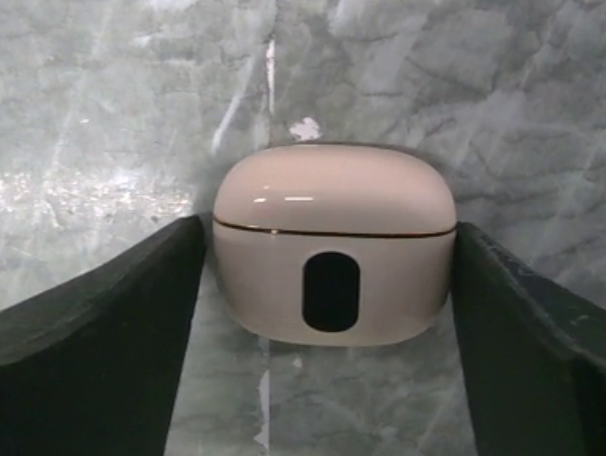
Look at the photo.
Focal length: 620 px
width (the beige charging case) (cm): 5.2
